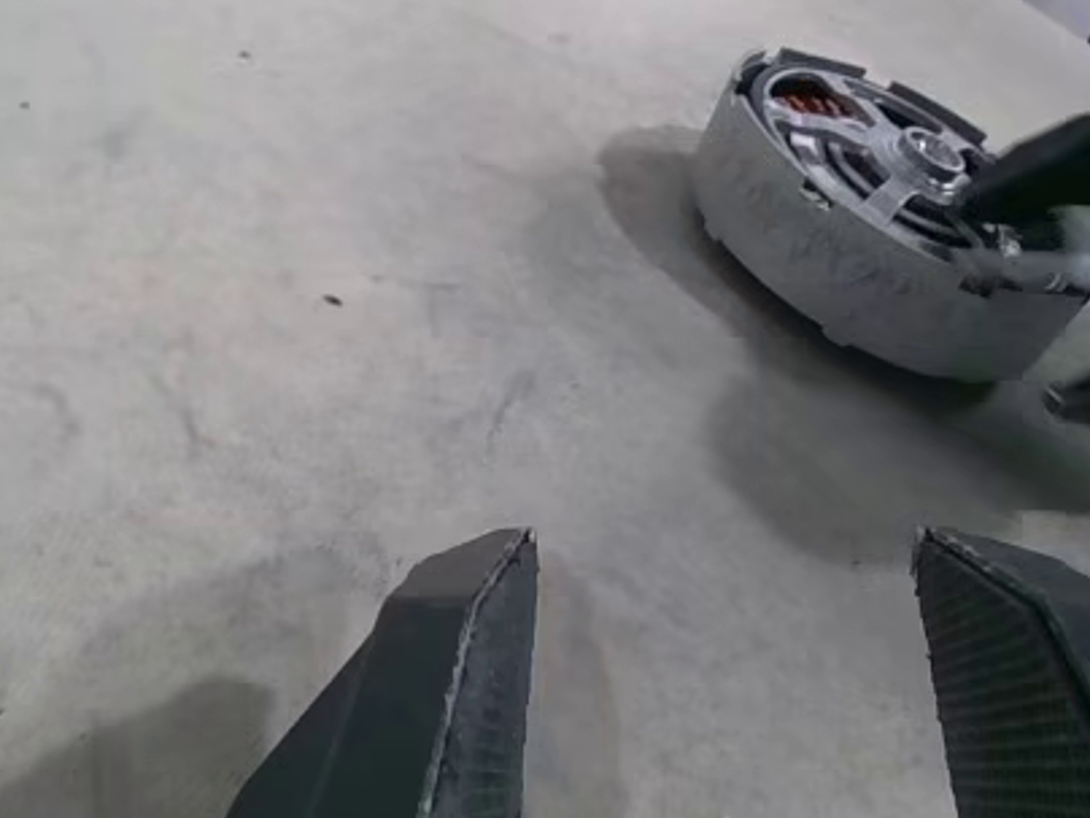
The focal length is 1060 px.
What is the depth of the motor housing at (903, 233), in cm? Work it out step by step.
Real size ≈ 8.6 cm
Opposite edges: (725, 89), (1046, 349)
Size in pixels = √((1046 − 725)² + (349 − 89)²) = 413 px
Distance = focal length × real size / size in pixels = 1060 × 8.6 / 413 = 22.1 cm
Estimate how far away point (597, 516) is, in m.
0.157
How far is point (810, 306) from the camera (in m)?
0.214
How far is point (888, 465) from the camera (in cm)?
20.2
